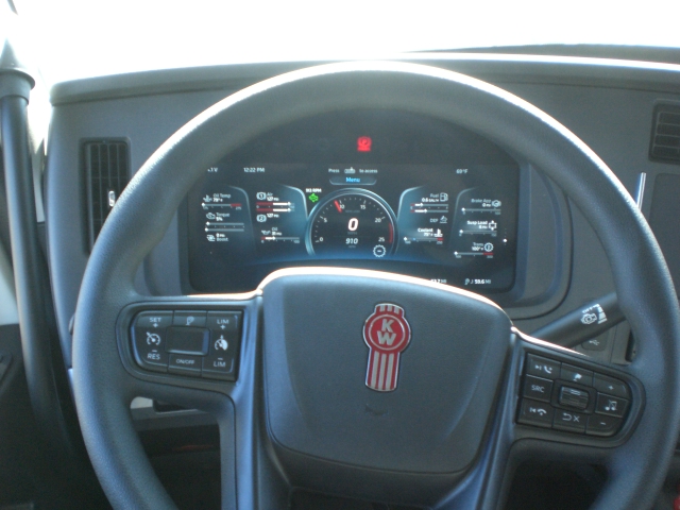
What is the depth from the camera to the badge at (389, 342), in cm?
57.0
